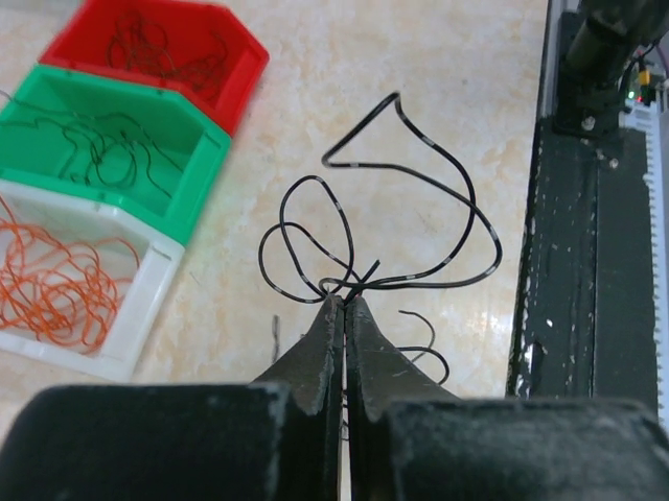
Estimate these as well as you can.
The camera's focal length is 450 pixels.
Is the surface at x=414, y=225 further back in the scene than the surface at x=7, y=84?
No
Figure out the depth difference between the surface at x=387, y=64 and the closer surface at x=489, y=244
About 0.099 metres
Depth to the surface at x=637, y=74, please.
About 0.519 metres
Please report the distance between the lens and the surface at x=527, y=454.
About 0.032 metres
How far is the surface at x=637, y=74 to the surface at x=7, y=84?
About 0.724 metres
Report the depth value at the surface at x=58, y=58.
About 0.417 metres
